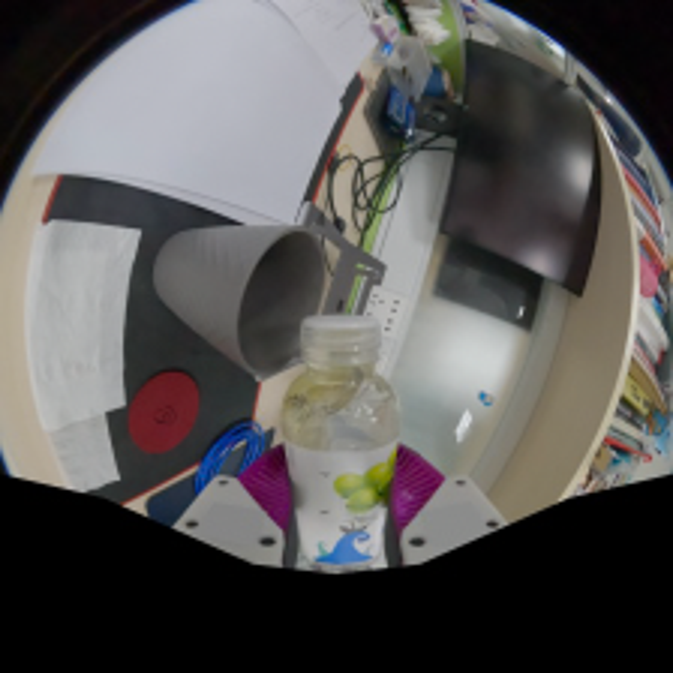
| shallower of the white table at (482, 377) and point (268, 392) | point (268, 392) |
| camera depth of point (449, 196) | 39.4 centimeters |
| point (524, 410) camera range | 42.6 centimeters |
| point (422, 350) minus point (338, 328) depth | 41.4 centimeters |
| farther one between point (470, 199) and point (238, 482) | point (470, 199) |
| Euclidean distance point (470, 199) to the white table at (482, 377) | 34.4 centimeters |
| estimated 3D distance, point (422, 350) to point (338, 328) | 44.9 centimeters |
